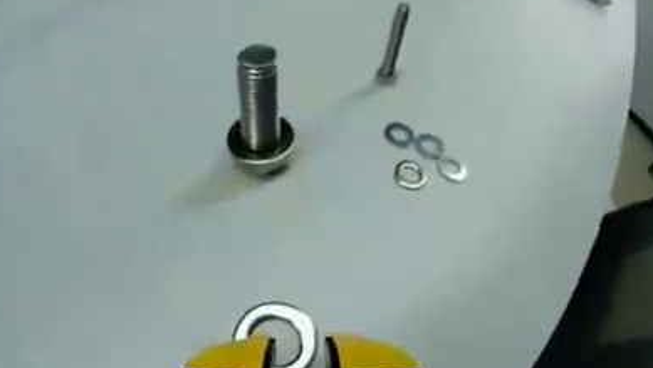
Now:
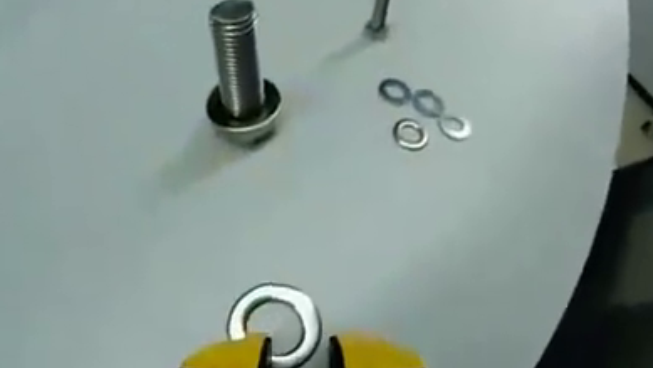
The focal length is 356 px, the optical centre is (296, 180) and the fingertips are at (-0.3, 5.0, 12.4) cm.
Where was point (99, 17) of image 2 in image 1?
[126, 41]
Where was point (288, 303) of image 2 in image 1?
[288, 321]
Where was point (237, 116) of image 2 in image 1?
[254, 150]
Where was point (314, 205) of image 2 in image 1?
[319, 236]
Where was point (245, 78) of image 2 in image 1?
[264, 116]
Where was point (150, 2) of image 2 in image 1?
[175, 31]
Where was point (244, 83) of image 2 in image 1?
[262, 120]
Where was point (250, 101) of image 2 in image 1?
[267, 137]
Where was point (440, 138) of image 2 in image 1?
[438, 180]
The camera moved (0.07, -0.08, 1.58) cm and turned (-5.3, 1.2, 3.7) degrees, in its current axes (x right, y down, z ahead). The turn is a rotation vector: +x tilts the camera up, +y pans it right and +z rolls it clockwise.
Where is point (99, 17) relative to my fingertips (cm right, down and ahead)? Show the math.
Same point in image 1: (126, 41)
Lens distortion: too large to triangulate
Depth ≈ 23.5 cm
Right of the camera ≈ -16.0 cm
Down from the camera ≈ -13.2 cm
From the fingertips = (right, down, depth) - fingertips = (-16.0, -13.2, 23.5) - (-0.3, 5.0, 12.4) = (-15.7, -18.2, 11.1) cm
Would closing now pinch that exact spot? no
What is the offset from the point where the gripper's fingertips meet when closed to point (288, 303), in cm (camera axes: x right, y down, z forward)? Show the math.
Same point in image 1: (288, 321)
Lens distortion: too large to triangulate
Depth ≈ 13.6 cm
Right of the camera ≈ -0.3 cm
Down from the camera ≈ 4.9 cm
From the fingertips = (right, down, depth) - fingertips = (-0.3, 4.9, 13.6) - (-0.3, 5.0, 12.4) = (0.0, -0.1, 1.2) cm
Would closing now pinch that exact spot? maybe
